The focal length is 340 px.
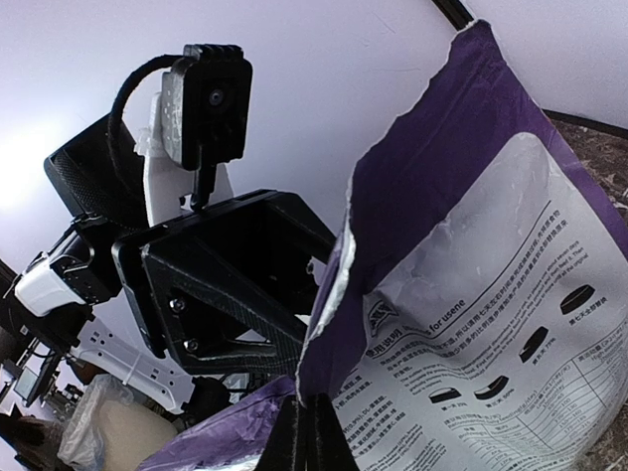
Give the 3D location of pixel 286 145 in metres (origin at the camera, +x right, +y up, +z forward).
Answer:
(-0.046, 0.151, 0.557)

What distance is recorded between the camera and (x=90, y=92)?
0.465 meters

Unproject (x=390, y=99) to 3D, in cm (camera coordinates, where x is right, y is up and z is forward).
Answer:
(13.1, 23.2, 54.4)

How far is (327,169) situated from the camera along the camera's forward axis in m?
0.583

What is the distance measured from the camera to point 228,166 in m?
0.560

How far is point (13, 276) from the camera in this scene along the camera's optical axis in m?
0.574

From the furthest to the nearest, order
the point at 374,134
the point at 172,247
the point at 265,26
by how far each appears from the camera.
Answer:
the point at 374,134
the point at 265,26
the point at 172,247

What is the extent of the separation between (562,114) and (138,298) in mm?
637

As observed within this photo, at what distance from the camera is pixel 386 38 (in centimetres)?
49.8

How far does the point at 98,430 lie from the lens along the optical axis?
54.1 cm

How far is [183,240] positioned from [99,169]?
9.6 cm

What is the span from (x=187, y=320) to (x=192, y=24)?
1.667 ft

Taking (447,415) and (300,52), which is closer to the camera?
(447,415)

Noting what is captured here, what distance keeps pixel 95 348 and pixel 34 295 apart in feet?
0.430

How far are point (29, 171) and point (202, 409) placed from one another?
553 millimetres

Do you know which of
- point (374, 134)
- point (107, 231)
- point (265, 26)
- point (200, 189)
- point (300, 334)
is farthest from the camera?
point (374, 134)

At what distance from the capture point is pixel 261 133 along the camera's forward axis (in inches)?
21.42

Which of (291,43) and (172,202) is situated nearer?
(172,202)

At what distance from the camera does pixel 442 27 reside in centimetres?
49.6

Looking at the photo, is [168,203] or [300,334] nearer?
[300,334]

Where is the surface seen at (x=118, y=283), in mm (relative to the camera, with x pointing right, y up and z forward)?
(-151, -38, 233)

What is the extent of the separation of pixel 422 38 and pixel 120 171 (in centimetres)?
53.8

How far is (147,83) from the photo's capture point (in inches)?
18.83
